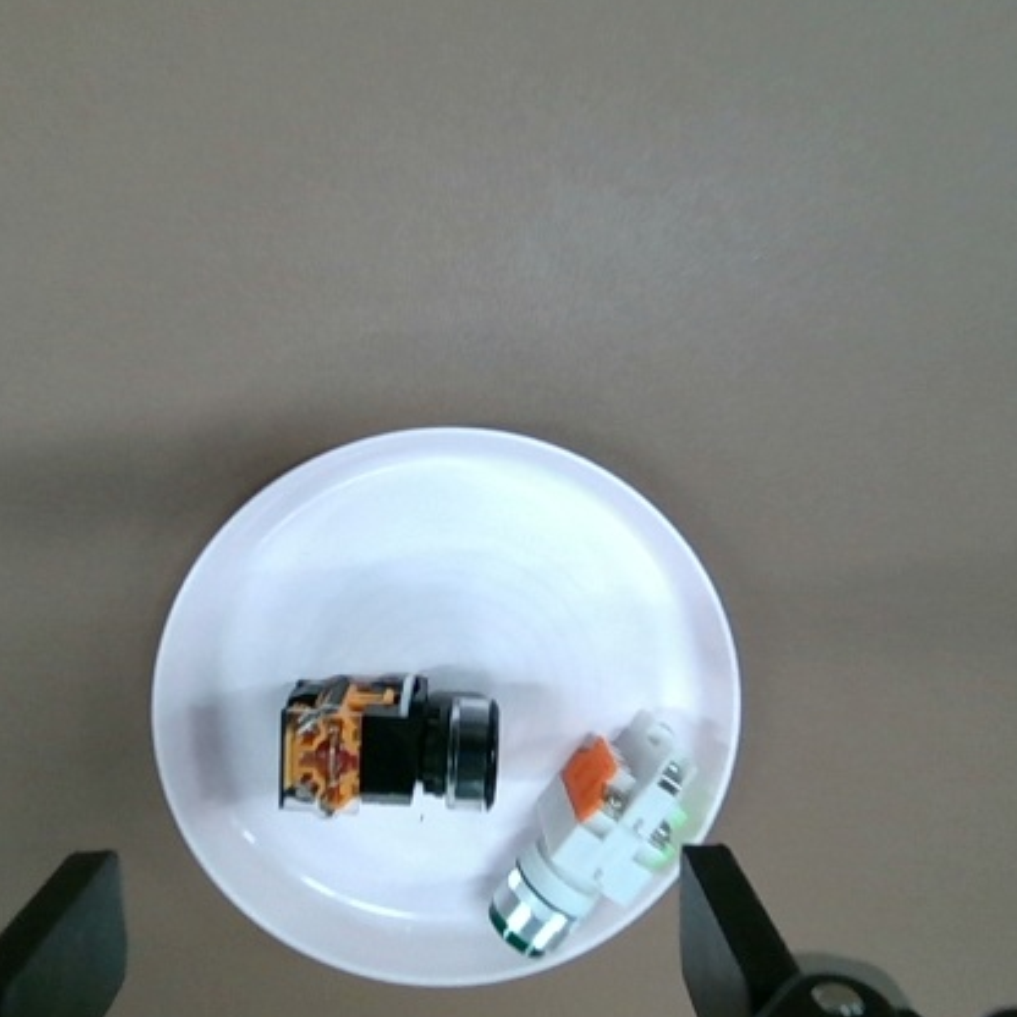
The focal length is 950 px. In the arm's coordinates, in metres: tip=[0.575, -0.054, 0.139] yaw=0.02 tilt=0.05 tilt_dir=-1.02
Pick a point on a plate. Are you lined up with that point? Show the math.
Plate: pixel (431, 543)
Where the gripper would land: (413, 631)
Offset right in the image ≈ 0.007 m
Offset up in the image ≈ 0.029 m
Image right, in the arm's axes = (cos(yaw), sin(yaw)) = (cos(0.02), sin(0.02)) = (1.000, 0.020)
Image up, in the arm's axes = (-sin(yaw), cos(yaw)) = (-0.020, 1.000)
Move = offset right × image right + offset up × image up = 0.007 × (1.000, 0.020) + 0.029 × (-0.020, 1.000) = (0.006, 0.029) m
Target = tip + move = (0.575, -0.054) + (0.006, 0.029) = (0.581, -0.025) m
Length of the move = √(0.006² + 0.029²) = 0.030 m
Lined up (within 0.02 m)? 0.030 ≥ 0.02, so no
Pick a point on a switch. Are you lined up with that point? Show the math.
Switch: pixel (380, 746)
Where the gripper would land: (413, 631)
Offset right in the image ≈ -0.011 m
Offset up in the image ≈ -0.027 m
Image right, in the arm's axes = (cos(yaw), sin(yaw)) = (cos(0.02), sin(0.02)) = (1.000, 0.020)
Image up, in the arm's axes = (-sin(yaw), cos(yaw)) = (-0.020, 1.000)
Move = offset right × image right + offset up × image up = -0.011 × (1.000, 0.020) + (-0.027) × (-0.020, 1.000) = (-0.010, -0.027) m
Target = tip + move = (0.575, -0.054) + (-0.010, -0.027) = (0.565, -0.081) m
Length of the move = √((-0.010)² + (-0.027)²) = 0.029 m
Lined up (within 0.02 m)? 0.029 ≥ 0.02, so no
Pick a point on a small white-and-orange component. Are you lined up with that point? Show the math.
Small white-and-orange component: pixel (605, 834)
Where the gripper would land: (413, 631)
Offset right in the image ≈ 0.058 m
Offset up in the image ≈ -0.055 m
Image right, in the arm's axes = (cos(yaw), sin(yaw)) = (cos(0.02), sin(0.02)) = (1.000, 0.020)
Image up, in the arm's axes = (-sin(yaw), cos(yaw)) = (-0.020, 1.000)
Move = offset right × image right + offset up × image up = 0.058 × (1.000, 0.020) + (-0.055) × (-0.020, 1.000) = (0.059, -0.054) m
Target = tip + move = (0.575, -0.054) + (0.059, -0.054) = (0.634, -0.108) m
Length of the move = √(0.059² + (-0.054)²) = 0.080 m
Lined up (within 0.02 m)? 0.080 ≥ 0.02, so no
